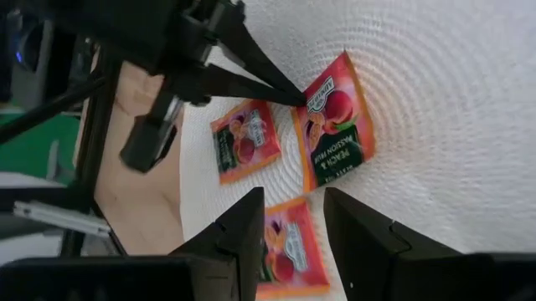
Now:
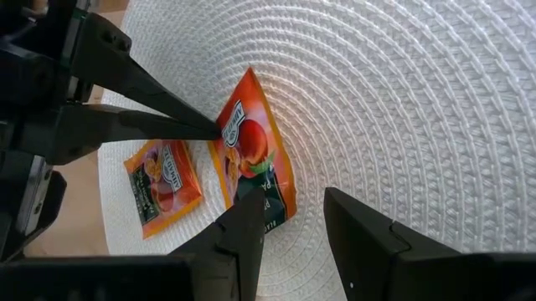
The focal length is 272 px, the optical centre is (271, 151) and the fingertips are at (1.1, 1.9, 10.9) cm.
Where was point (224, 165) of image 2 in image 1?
[305, 128]
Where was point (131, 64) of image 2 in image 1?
[250, 38]
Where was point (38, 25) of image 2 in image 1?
[200, 4]
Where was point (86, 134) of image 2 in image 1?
[215, 87]
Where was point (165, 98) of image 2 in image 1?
[271, 68]
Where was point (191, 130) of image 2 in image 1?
[286, 97]
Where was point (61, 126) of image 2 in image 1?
[204, 79]
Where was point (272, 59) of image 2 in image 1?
[361, 48]
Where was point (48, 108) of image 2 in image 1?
[196, 65]
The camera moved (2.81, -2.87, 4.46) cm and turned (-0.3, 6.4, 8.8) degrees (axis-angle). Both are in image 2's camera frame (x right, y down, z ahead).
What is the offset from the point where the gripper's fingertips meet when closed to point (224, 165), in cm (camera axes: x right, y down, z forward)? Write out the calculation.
In image 1: (305, 128)
Lens distortion: small
Corrected for the turn = (305, 128) rotated by (0.3, -6.4, -8.8) degrees = (271, 124)
Disparity in x = 271 - 224 = 47 px
Pixels from centre = 271 - 271 = 0 px
Depth = (focal length · move right - pixels from centre · move ahead) / disparity = (272 · 2.81 - 0 · 4.46) / 47 = (764.32 - 0) / 47 = 764.32 / 47 = 16.3 cm
Right of the camera = (x - centre x) · depth / focal length = (224 - 271) · 16.3 / 272 = -2.8 cm
Down from the camera = (y - centre y) · depth / focal length = (165 - 151) · 16.3 / 272 = 0.8 cm
From the fingertips = (right, down, depth) - fingertips = (-2.8, 0.8, 16.3) - (1.1, 1.9, 10.9) = (-3.9, -1.1, 5.4) cm
Between the fingers? no
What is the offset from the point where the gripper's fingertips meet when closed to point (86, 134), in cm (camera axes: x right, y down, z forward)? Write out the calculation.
In image 1: (215, 87)
Lens distortion: small
Corrected for the turn = (215, 87) rotated by (0.3, -6.4, -8.8) degrees = (173, 95)
Disparity in x = 173 - 86 = 87 px
Pixels from centre = 173 - 271 = -98 px
Depth = (focal length · move right - pixels from centre · move ahead) / disparity = (272 · 2.81 - (-98) · 4.46) / 87 = (764.32 - (-437.08)) / 87 = 1201.4 / 87 = 13.8 cm
Right of the camera = (x - centre x) · depth / focal length = (86 - 271) · 13.8 / 272 = -9.4 cm
Down from the camera = (y - centre y) · depth / focal length = (134 - 151) · 13.8 / 272 = -0.9 cm
From the fingertips = (right, down, depth) - fingertips = (-9.4, -0.9, 13.8) - (1.1, 1.9, 10.9) = (-10.5, -2.8, 2.9) cm
Between the fingers? no
